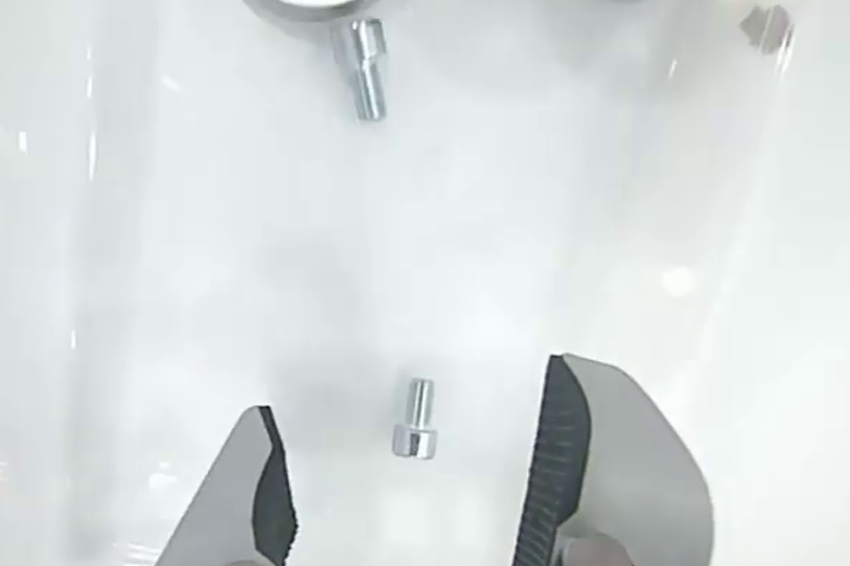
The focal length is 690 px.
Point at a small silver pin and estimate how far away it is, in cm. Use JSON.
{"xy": [412, 421], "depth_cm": 20.0}
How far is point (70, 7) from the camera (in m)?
0.160
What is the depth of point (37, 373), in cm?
18.5
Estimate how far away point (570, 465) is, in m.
0.100
